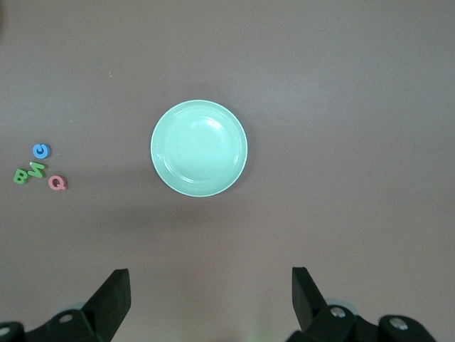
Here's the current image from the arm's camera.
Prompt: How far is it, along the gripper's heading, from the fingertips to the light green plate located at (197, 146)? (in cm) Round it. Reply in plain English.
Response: Looks like 43 cm.

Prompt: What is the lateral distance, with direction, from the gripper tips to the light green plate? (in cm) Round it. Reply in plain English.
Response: Roughly 5 cm to the left.

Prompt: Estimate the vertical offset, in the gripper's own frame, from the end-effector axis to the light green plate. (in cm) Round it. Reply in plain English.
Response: Should be 6 cm up.

